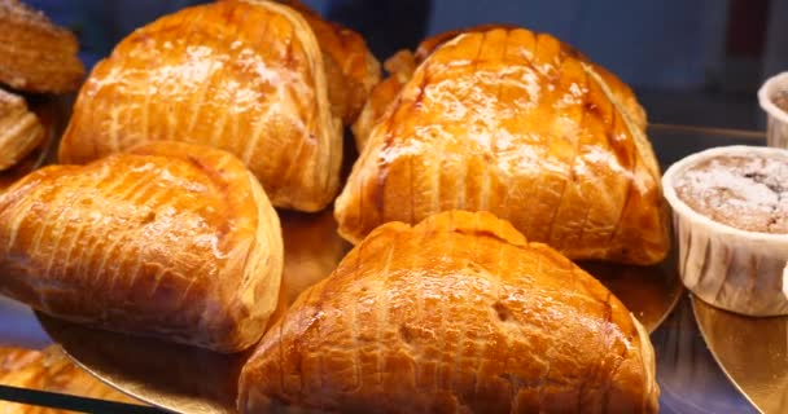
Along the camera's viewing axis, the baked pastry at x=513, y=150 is 59.9 centimetres out.
